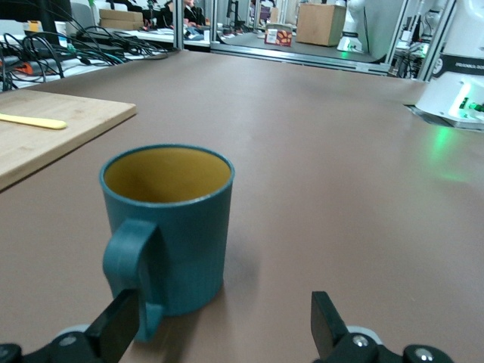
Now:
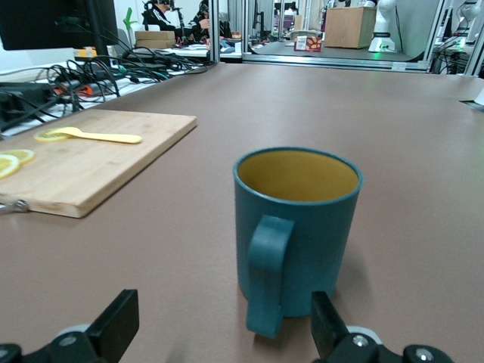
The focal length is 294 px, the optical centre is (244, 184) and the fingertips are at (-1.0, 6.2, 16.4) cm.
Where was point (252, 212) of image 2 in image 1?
[115, 214]
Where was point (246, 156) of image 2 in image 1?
[120, 155]
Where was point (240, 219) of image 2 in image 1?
[109, 221]
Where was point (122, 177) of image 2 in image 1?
[33, 164]
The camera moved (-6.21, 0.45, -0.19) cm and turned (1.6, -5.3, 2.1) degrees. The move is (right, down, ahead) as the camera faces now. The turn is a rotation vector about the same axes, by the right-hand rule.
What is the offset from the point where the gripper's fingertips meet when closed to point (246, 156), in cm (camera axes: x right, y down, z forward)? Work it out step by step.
In image 1: (120, 155)
Lens distortion: small
Corrected for the turn = (120, 155) rotated by (-1.6, 5.3, -2.1) degrees = (150, 168)
Parallax in x = 150 - 246 = -96 px
Pixels from centre = 150 - 244 = -94 px
Depth = (focal length * move right - pixels from centre * move ahead) / parallax = (294 * (-6.21) - (-94) * (-0.19)) / (-96) = (-1825.74 - 17.86) / (-96) = -1843.6 / (-96) = 19.2 cm
Right of the camera = (x - centre x) * depth / focal length = (246 - 244) * 19.2 / 294 = 0.1 cm
Down from the camera = (y - centre y) * depth / focal length = (156 - 184) * 19.2 / 294 = -1.8 cm
Offset = (right, down, depth) - fingertips = (0.1, -1.8, 19.2) - (-1.0, 6.2, 16.4) = (1.1, -8.0, 2.8) cm
Would the fingertips close on that exact spot? no
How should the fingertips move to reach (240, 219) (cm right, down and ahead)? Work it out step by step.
In image 1: (109, 221)
Lens distortion: small
Corrected for the turn = (109, 221) rotated by (-1.6, 5.3, -2.1) degrees = (142, 232)
Parallax in x = 142 - 240 = -98 px
Pixels from centre = 142 - 244 = -102 px
Depth = (focal length * move right - pixels from centre * move ahead) / parallax = (294 * (-6.21) - (-102) * (-0.19)) / (-98) = (-1825.74 - 19.38) / (-98) = -1845.12 / (-98) = 18.8 cm
Right of the camera = (x - centre x) * depth / focal length = (240 - 244) * 18.8 / 294 = -0.3 cm
Down from the camera = (y - centre y) * depth / focal length = (219 - 184) * 18.8 / 294 = 2.2 cm
Offset = (right, down, depth) - fingertips = (-0.3, 2.2, 18.8) - (-1.0, 6.2, 16.4) = (0.7, -4.0, 2.4) cm
Would the fingertips close on that exact spot? no
